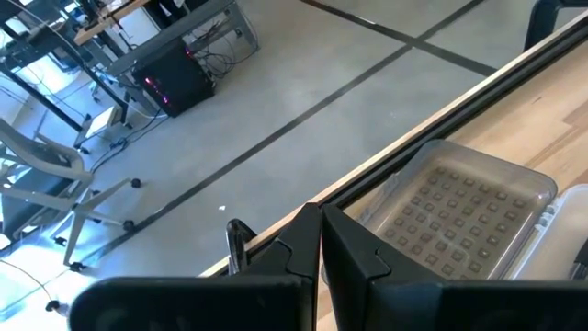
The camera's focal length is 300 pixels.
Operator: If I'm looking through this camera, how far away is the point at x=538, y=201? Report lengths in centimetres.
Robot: 29 cm
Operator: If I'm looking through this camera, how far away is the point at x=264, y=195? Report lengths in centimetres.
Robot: 164 cm
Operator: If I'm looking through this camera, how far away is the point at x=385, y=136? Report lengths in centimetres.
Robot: 156 cm
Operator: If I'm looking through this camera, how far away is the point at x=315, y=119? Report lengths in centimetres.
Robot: 188 cm
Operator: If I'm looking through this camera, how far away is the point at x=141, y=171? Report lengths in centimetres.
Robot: 232 cm
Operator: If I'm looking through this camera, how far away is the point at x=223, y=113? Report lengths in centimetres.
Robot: 238 cm
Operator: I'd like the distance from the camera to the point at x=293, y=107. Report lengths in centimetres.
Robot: 207 cm
